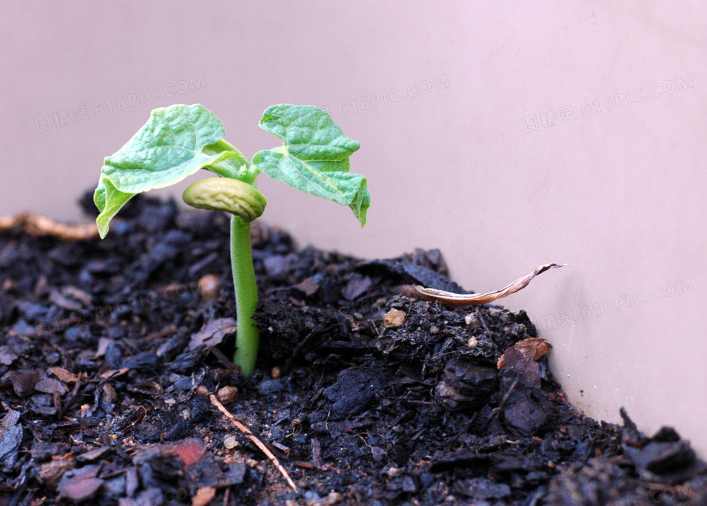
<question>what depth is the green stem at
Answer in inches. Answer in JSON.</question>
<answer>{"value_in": 7}</answer>
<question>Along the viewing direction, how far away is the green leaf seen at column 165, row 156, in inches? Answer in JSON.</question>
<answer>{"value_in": 6}</answer>
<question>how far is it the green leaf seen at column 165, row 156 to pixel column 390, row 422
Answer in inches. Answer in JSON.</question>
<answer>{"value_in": 3}</answer>
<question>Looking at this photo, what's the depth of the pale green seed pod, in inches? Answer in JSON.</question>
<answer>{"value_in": 6}</answer>
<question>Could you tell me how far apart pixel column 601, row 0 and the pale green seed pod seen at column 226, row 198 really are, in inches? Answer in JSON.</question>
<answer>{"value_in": 3}</answer>
